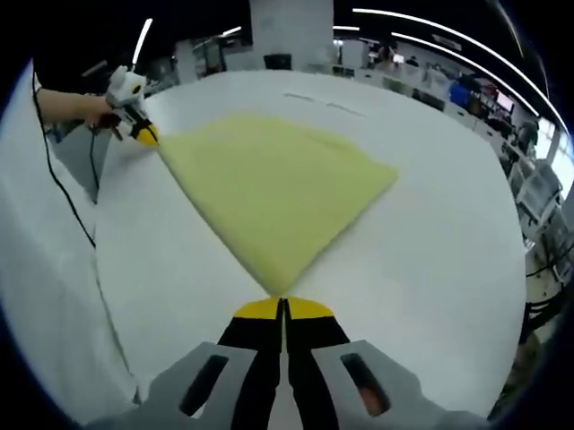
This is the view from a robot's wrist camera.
Is pixel 169,137 at a shallower depth than the cloth @ 269,193? Return a boolean.
False
pixel 210,123 further than 0.2 metres from cam
Return a boolean.
True
Please compute the straight-line distance between the cloth @ 269,193 and pixel 178,116. Round it. Tell me briefly.
About 0.49 metres.
Judging from the image, how far is pixel 210,123 from pixel 169,137? Round it. Tell me briefly.
Looks like 0.10 metres.
Is pixel 177,123 nearer to the point the photo was taken from than pixel 316,122? Return a boolean.
False
